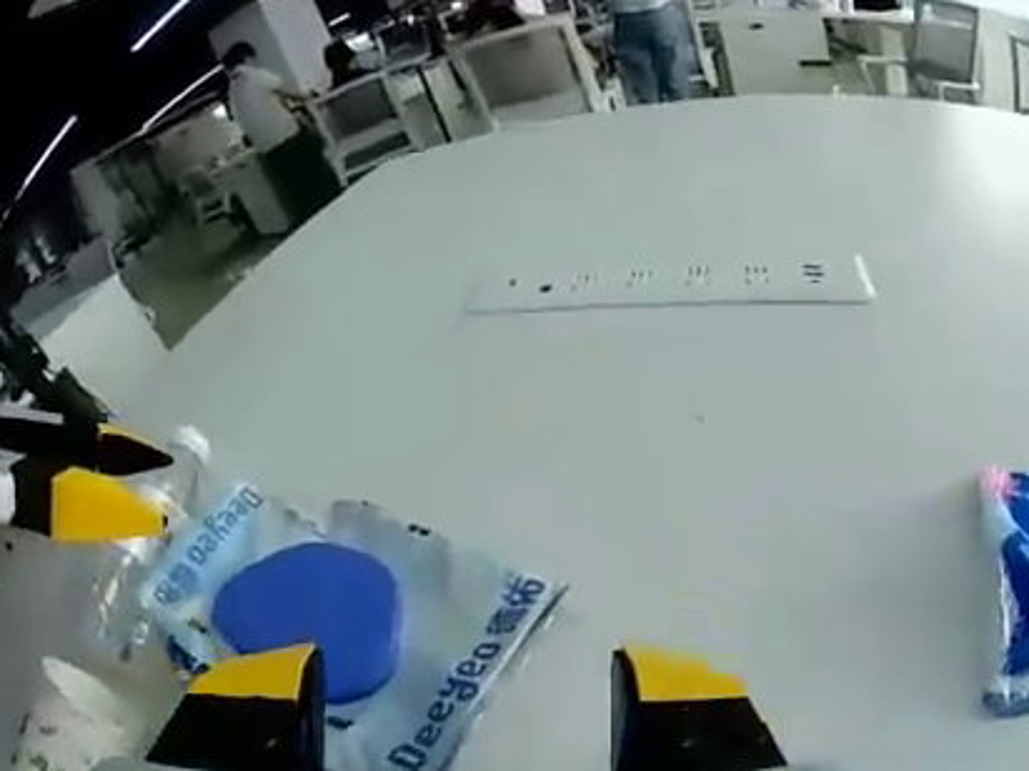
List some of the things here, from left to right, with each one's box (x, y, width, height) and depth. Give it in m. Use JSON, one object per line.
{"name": "clear plastic bottle", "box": [95, 426, 115, 237], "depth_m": 0.257}
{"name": "office chair", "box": [180, 168, 48, 57], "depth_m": 4.192}
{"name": "blue plastic lid", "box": [213, 543, 190, 160], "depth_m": 0.215}
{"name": "office chair", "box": [313, 73, 108, 110], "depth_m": 2.474}
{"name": "office chair", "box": [453, 18, 153, 112], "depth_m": 1.550}
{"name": "white power strip", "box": [468, 255, 408, 60], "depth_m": 0.273}

